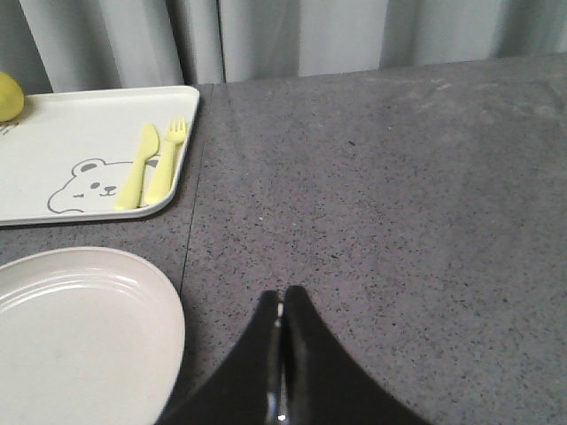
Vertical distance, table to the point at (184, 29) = 7cm
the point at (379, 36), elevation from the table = 4cm
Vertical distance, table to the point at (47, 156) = 0cm
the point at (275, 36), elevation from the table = 5cm
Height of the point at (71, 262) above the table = 2cm
